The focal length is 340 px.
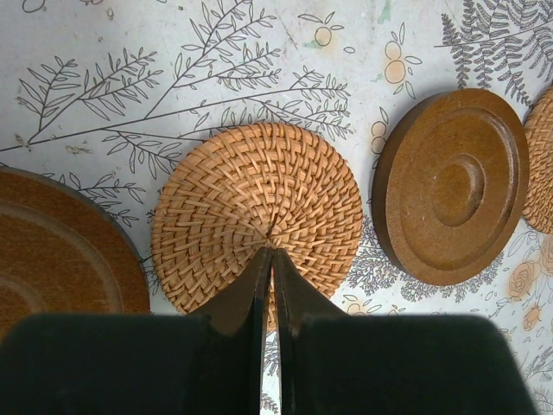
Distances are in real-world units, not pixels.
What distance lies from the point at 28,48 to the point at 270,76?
0.086 metres

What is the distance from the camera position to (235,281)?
101 millimetres

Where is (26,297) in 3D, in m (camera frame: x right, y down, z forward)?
(-0.090, 0.030, 0.118)

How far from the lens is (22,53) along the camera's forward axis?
11.0cm

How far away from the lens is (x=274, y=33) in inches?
5.50

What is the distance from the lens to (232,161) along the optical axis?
131 millimetres

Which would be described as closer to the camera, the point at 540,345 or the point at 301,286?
the point at 301,286

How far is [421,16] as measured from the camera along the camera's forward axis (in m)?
0.165

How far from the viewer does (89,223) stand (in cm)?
11.6

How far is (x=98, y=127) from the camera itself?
4.81 inches

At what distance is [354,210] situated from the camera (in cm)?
15.9

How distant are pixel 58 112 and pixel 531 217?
0.884 feet

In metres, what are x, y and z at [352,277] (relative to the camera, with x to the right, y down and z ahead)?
(0.039, 0.035, 0.180)

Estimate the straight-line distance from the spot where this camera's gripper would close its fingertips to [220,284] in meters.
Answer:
0.025

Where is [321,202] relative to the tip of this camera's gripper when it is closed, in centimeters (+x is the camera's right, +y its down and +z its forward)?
(2.3, -2.3, 0.1)

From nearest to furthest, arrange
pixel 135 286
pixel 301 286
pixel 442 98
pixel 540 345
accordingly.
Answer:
1. pixel 301 286
2. pixel 135 286
3. pixel 442 98
4. pixel 540 345

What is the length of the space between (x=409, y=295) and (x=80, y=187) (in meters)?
0.179

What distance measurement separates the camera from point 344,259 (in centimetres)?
16.2

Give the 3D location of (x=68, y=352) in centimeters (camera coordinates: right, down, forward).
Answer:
(-2.0, 1.3, 3.1)

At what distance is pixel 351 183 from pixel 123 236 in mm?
99

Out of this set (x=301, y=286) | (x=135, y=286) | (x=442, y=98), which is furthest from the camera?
(x=442, y=98)

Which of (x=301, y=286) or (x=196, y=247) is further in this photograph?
(x=196, y=247)

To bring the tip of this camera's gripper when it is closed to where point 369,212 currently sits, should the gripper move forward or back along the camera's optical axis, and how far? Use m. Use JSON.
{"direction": "forward", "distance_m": 0.027}

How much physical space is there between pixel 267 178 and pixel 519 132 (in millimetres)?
156

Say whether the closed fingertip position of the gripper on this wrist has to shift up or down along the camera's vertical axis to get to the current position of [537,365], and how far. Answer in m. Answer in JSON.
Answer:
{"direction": "down", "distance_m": 0.106}

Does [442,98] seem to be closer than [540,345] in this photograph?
Yes

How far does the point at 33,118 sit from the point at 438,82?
0.605ft
